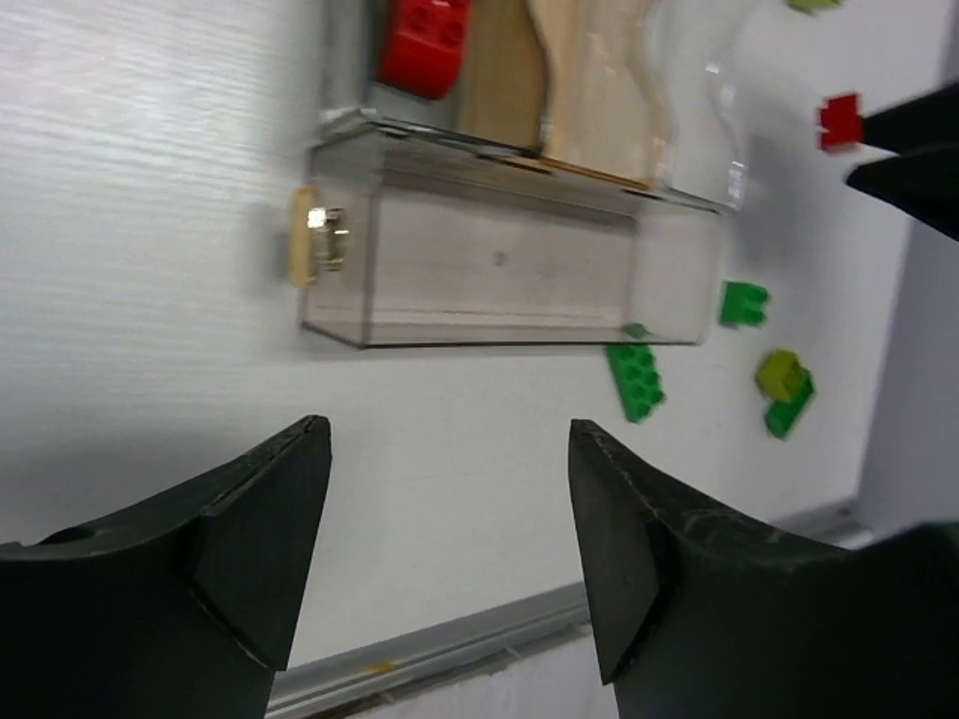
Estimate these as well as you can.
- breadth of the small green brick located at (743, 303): 35 mm
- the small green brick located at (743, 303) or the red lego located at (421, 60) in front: The red lego
